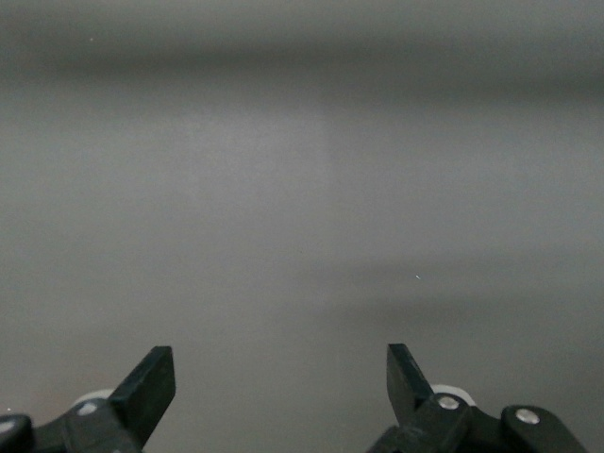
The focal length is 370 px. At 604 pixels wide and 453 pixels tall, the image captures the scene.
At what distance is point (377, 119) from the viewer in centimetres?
56.0

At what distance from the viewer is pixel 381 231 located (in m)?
0.579

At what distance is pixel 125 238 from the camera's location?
58.5cm

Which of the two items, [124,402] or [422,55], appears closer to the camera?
[124,402]

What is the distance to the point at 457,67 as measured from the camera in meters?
0.550

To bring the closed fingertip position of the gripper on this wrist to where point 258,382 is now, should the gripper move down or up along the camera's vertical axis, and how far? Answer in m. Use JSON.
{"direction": "down", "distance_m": 0.192}

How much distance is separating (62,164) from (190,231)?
8.92 inches

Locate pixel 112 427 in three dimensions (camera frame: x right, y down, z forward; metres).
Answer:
(-0.050, 0.051, 0.094)

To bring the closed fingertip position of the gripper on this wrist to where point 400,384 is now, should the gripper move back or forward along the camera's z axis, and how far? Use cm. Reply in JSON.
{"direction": "back", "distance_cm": 3.4}

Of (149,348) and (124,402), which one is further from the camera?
(149,348)

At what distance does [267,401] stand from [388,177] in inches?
16.51

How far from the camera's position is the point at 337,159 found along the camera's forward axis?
1.861 ft

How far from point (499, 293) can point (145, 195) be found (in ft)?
1.929

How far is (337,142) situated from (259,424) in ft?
1.594

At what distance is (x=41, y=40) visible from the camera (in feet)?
1.813

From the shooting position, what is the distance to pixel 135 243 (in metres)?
0.586

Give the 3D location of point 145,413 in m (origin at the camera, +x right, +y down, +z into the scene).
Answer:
(-0.055, 0.063, 0.125)

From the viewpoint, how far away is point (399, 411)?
5.21 inches

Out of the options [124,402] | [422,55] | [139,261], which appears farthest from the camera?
[139,261]

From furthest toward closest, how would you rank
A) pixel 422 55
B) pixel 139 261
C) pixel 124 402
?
pixel 139 261
pixel 422 55
pixel 124 402

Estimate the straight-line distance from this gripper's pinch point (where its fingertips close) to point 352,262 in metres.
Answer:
0.429

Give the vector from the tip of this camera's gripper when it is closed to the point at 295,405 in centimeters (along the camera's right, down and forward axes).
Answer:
(-0.5, 23.2, 44.9)

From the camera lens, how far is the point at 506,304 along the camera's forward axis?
58.9 cm

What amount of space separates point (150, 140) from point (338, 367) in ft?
1.554

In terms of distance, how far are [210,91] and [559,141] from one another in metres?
0.542

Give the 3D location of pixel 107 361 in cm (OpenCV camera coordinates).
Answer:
(-33.2, 22.0, 60.9)
